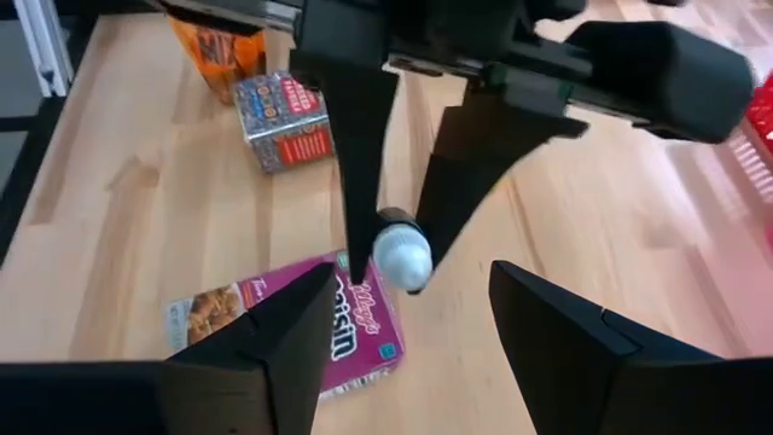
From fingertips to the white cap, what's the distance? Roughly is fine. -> 13 millimeters
